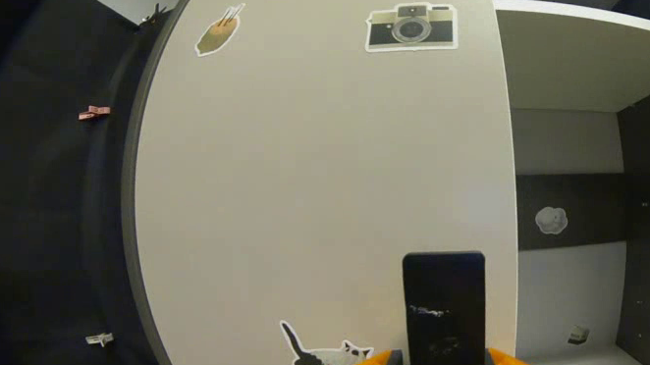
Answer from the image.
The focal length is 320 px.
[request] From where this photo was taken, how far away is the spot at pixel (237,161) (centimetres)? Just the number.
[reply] 18.0
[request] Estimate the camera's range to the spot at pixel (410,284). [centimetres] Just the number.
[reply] 10.5
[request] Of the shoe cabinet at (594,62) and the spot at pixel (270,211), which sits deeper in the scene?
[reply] shoe cabinet at (594,62)
